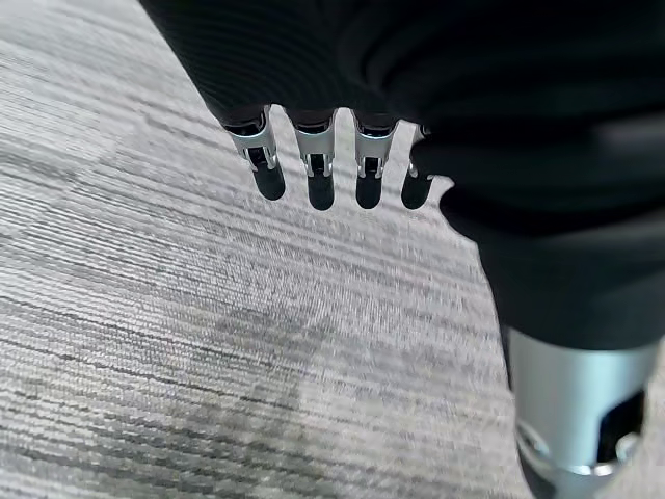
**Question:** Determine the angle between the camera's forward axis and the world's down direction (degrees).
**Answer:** 45°

